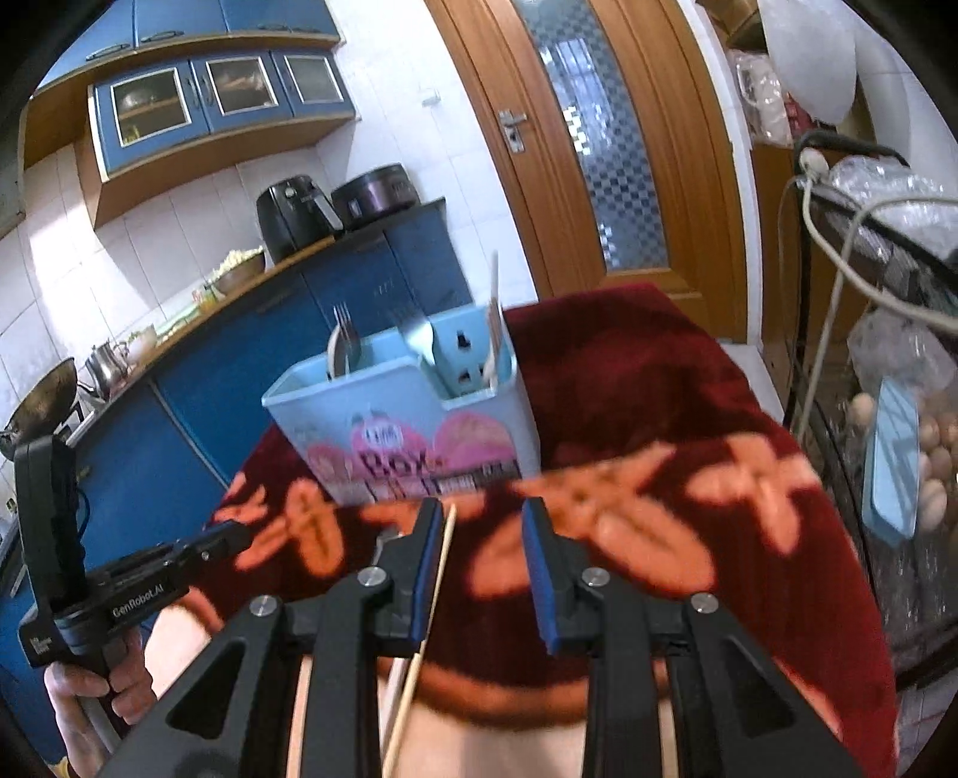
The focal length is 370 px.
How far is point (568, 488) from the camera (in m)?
0.230
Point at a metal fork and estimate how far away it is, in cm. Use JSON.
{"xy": [354, 347], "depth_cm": 26.3}
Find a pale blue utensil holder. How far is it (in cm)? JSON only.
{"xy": [390, 385], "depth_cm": 21.6}
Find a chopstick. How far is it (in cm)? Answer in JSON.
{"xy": [404, 674], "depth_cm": 15.7}
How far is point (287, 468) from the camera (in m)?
0.384
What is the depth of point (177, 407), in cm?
53.6
